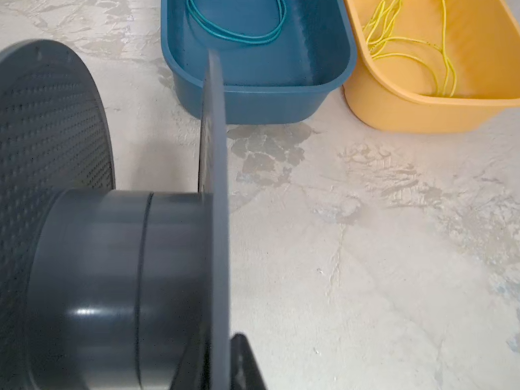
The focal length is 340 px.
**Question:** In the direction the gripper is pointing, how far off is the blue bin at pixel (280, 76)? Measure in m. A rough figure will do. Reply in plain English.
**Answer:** For the fingertips to be even with the blue bin at pixel (280, 76), the arm must advance 0.29 m.

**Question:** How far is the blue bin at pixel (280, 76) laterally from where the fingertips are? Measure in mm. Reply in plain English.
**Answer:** The TCP must translate sideways to align with the blue bin at pixel (280, 76), by 67 mm right.

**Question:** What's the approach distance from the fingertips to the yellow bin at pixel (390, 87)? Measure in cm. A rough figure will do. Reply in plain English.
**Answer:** Looking down the gripper's axis, the fingertips are behind the yellow bin at pixel (390, 87) by 21 cm.

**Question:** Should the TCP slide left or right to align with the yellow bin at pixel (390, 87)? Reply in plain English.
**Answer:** In this image, the yellow bin at pixel (390, 87) sits on the gripper's right.

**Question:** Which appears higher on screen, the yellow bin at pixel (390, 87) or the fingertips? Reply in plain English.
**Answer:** The yellow bin at pixel (390, 87) is higher in the picture.

